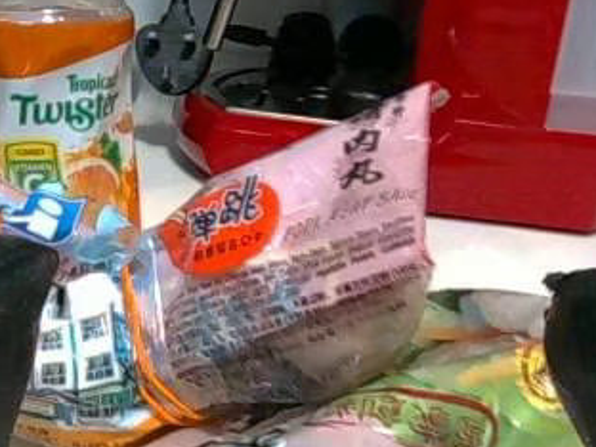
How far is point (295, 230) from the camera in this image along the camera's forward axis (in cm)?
14.8

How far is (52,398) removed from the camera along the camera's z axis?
15.6cm

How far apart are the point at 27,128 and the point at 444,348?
5.29 inches

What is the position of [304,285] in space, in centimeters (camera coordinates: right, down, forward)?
(0.1, 1.1, 14.4)

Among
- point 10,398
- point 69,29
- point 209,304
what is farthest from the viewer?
point 69,29

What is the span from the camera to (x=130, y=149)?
239 mm

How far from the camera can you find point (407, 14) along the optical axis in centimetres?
42.4

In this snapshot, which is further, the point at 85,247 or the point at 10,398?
the point at 85,247

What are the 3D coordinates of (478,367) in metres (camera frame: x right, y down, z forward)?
(0.035, 0.028, 0.154)

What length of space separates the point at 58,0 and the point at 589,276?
16.9 centimetres

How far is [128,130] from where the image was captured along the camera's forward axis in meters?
0.239

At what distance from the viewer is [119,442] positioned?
0.543 ft

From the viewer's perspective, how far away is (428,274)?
136 mm

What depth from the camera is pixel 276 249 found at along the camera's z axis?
14.9 centimetres

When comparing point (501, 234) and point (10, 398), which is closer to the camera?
point (10, 398)

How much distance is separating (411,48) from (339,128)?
0.261m

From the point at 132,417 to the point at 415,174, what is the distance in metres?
0.079

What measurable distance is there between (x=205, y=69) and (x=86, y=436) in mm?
303

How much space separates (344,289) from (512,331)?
0.071 meters

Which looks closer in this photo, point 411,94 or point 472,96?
point 411,94

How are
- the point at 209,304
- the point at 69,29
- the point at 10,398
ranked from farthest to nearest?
the point at 69,29
the point at 209,304
the point at 10,398

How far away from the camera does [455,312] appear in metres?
0.205

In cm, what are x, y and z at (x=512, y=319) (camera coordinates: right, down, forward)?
(5.4, 2.4, 19.8)
